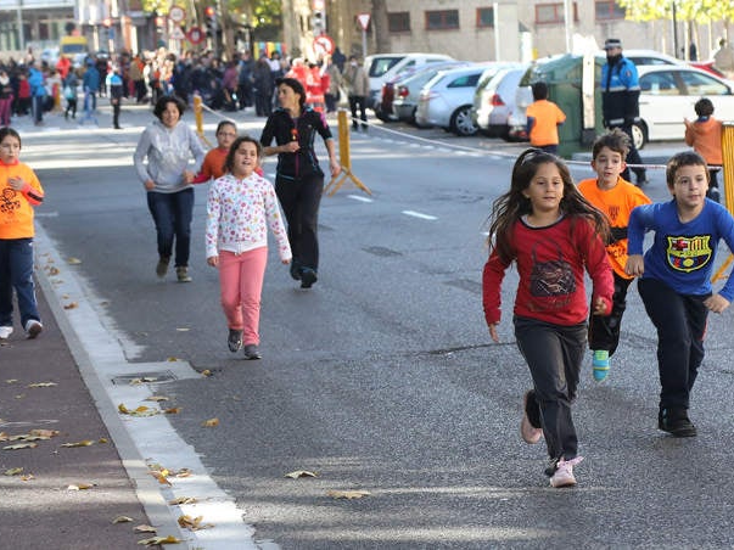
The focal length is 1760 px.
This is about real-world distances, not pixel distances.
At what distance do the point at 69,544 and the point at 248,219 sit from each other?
486 centimetres

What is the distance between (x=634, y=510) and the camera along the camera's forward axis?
21.7ft

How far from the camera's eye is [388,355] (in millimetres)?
10684

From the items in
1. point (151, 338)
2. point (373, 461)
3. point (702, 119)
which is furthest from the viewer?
point (702, 119)

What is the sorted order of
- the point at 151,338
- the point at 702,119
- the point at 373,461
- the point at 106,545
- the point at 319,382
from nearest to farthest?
the point at 106,545, the point at 373,461, the point at 319,382, the point at 151,338, the point at 702,119

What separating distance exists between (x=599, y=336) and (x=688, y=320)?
1329mm

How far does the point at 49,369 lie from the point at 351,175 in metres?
14.1

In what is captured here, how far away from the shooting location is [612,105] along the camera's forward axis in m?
24.7

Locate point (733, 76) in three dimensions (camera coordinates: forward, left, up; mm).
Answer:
(53542, -11111, 6037)

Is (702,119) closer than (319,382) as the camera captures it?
No

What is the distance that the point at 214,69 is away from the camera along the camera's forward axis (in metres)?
59.7

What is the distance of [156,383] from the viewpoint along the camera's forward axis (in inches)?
395

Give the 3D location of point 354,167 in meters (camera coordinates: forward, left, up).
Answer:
(29.72, 0.21, 1.82)

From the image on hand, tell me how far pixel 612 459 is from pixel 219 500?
171cm

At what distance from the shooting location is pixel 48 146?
40674 millimetres

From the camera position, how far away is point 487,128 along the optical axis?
3449 centimetres

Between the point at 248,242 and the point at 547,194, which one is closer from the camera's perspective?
the point at 547,194

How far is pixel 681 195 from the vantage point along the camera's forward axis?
7.77m

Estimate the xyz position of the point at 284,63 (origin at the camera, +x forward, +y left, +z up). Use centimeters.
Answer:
(5833, 275, 701)

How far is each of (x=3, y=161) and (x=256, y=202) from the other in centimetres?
218

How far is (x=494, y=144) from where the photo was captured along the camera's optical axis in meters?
34.7

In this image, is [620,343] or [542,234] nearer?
[542,234]

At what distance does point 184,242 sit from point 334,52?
139 feet
